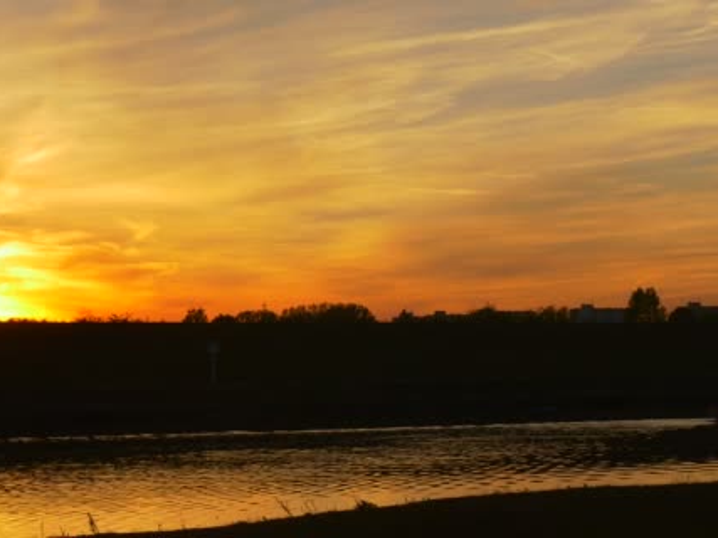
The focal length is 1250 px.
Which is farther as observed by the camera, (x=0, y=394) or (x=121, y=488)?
(x=0, y=394)

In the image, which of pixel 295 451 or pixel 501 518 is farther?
pixel 295 451

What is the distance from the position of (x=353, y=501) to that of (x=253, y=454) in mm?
15247

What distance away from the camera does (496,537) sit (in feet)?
56.0

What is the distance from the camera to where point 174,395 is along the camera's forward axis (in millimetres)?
76271

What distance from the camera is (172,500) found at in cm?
3309

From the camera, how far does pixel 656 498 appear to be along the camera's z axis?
19771 millimetres

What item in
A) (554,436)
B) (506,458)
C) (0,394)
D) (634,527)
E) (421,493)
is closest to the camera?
(634,527)

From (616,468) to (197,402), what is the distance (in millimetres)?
38545

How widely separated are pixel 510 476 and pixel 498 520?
65.3ft

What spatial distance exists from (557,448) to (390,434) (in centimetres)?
1010

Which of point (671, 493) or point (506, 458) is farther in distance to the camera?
point (506, 458)

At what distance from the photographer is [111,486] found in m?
36.4

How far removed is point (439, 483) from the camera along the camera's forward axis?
35.9 meters

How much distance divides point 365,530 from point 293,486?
1775 cm

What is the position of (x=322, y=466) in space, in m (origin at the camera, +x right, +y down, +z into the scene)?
(-1.23, 6.55, 41.54)

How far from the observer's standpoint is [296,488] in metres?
35.4

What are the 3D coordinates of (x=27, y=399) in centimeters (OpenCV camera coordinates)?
(-2001, 788, 7515)

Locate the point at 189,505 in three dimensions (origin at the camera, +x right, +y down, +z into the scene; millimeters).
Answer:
(-4352, 6058, 32021)

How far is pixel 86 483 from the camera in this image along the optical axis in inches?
1468

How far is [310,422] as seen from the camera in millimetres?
64076

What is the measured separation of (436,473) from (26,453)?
689 inches

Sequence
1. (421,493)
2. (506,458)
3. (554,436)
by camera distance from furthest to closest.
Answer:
1. (554,436)
2. (506,458)
3. (421,493)
